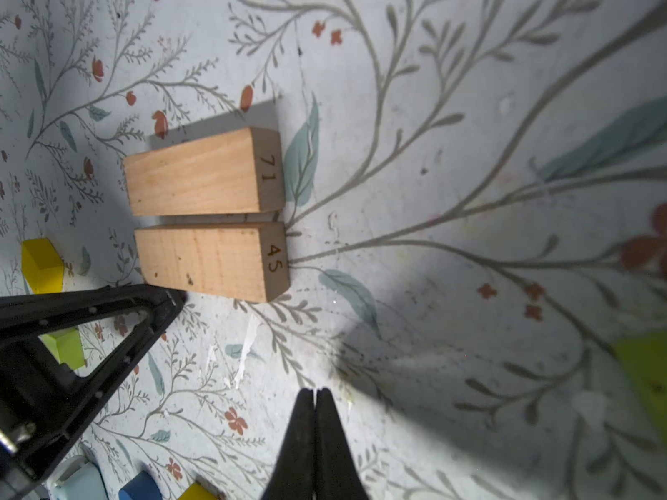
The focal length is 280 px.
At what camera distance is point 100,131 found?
145 millimetres

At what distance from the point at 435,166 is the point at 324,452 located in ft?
0.238

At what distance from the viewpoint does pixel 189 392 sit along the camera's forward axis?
0.154m

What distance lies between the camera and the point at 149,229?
0.384ft

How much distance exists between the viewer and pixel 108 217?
0.158 meters

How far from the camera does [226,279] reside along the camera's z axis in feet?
0.330

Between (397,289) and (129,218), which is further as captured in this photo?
(129,218)

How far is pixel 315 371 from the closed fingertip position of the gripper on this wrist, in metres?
0.015

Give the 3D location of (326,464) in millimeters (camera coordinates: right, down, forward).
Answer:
(-2, 45, 64)

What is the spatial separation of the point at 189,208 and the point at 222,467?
0.137 m

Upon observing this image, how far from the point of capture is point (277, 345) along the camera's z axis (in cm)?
11.6

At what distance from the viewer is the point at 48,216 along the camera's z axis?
7.81 inches

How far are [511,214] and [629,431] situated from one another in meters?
0.053

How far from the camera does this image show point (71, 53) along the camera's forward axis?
14.3 cm

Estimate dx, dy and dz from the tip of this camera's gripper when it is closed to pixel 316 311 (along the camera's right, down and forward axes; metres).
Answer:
(0.000, -0.027, 0.008)

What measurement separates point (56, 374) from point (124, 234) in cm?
7.0

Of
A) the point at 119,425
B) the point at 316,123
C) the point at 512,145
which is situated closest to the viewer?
the point at 512,145

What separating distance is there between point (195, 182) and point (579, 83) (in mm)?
109

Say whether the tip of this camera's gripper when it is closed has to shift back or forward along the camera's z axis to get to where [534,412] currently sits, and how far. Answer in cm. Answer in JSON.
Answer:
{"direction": "back", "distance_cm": 1.7}

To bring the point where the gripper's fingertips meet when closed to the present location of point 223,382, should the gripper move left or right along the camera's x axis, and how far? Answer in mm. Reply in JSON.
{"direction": "left", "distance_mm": 48}

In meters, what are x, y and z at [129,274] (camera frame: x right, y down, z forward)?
(-0.121, 0.014, 0.159)

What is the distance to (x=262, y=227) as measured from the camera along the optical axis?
0.302 ft

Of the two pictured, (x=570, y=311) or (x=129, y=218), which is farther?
(x=129, y=218)

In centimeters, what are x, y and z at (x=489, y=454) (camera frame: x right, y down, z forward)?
(4.5, 5.6, 8.6)

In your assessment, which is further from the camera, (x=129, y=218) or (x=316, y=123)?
(x=129, y=218)

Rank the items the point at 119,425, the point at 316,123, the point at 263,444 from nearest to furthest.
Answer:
1. the point at 316,123
2. the point at 263,444
3. the point at 119,425
